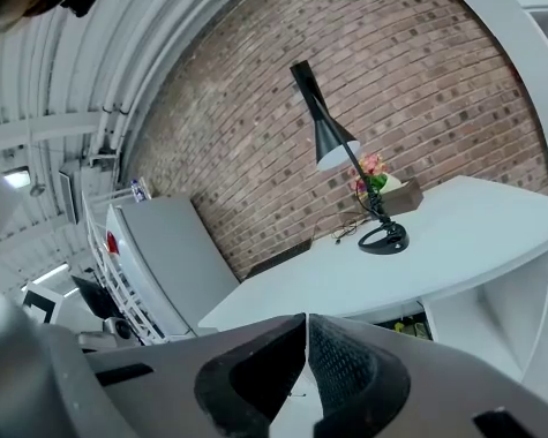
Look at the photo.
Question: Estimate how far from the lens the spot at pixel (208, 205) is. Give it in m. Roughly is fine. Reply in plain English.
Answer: I'd estimate 1.30 m.

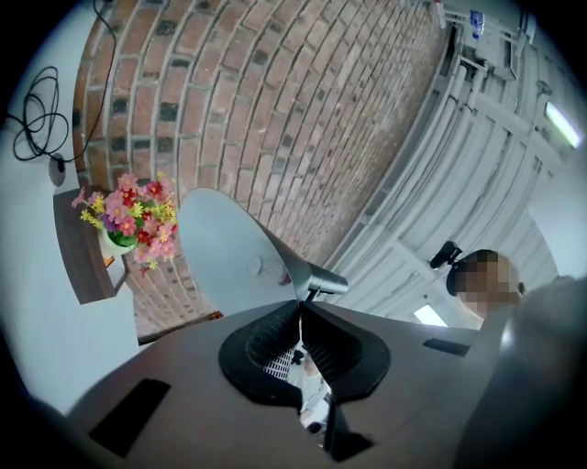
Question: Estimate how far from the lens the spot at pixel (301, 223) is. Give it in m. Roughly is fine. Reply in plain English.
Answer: I'd estimate 0.82 m.

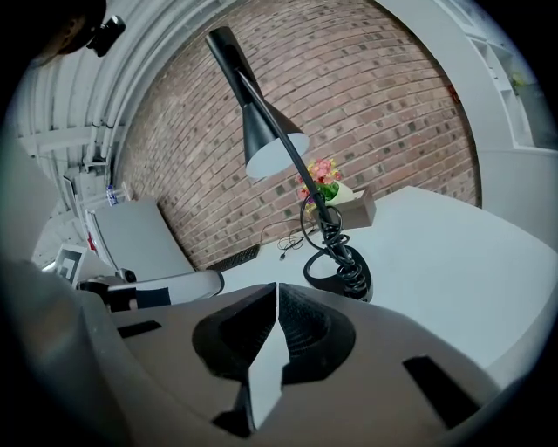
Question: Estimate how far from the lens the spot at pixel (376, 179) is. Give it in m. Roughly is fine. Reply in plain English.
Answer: I'd estimate 0.50 m.

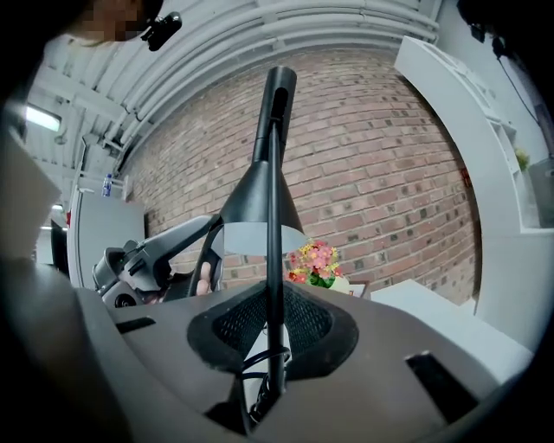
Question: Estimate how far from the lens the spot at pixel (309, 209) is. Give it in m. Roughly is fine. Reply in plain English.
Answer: I'd estimate 0.52 m.

